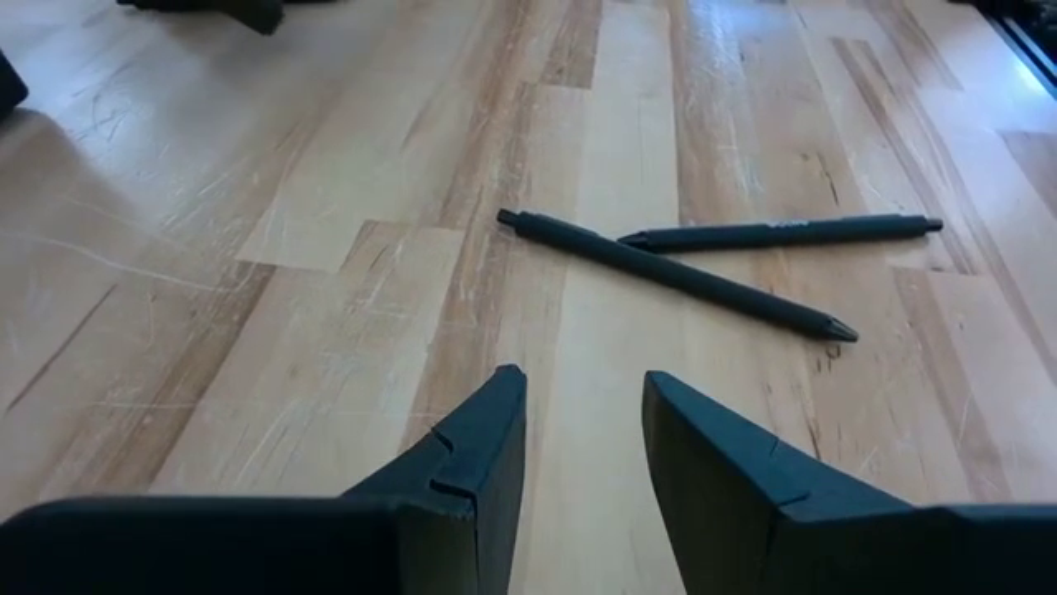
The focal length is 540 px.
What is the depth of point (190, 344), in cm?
18.8
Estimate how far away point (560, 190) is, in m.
0.247
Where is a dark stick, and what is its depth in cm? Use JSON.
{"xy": [537, 228], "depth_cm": 22.6}
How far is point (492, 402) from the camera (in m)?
0.087
